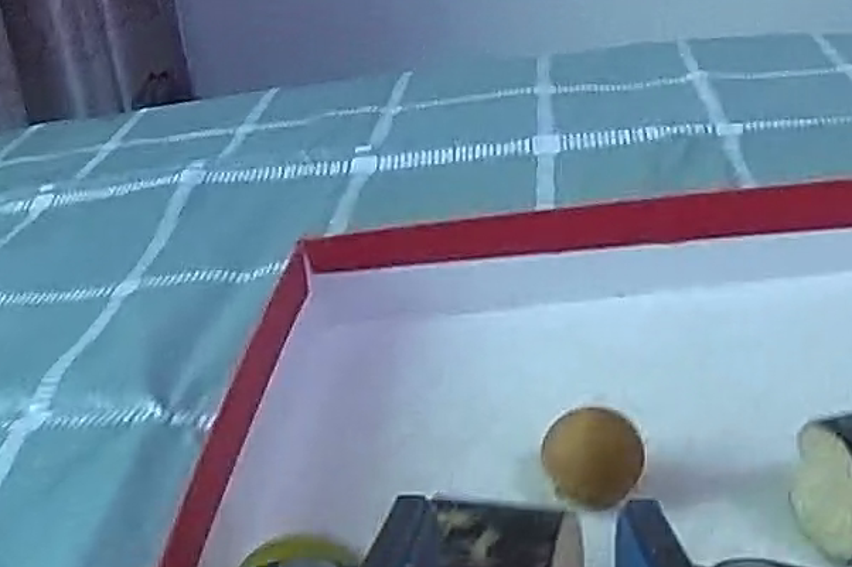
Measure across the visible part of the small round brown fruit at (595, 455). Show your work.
Real size ≈ 2.4 cm
Edge pixels: (552, 480), (637, 432)
Size in the image = √((637 - 552)² + (480 - 432)²) = 98 px
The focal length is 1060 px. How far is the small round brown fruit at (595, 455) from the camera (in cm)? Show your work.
Depth = focal length · real size / size in the image = 1060 · 2.4 / 98 = 26.0 cm
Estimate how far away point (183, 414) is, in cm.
32.7
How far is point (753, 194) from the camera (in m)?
0.36
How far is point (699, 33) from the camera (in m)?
1.15
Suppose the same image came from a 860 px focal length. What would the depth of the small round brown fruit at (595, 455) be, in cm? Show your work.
Depth = focal length · real size / size in the image = 860 · 2.4 / 98 = 21.1 cm
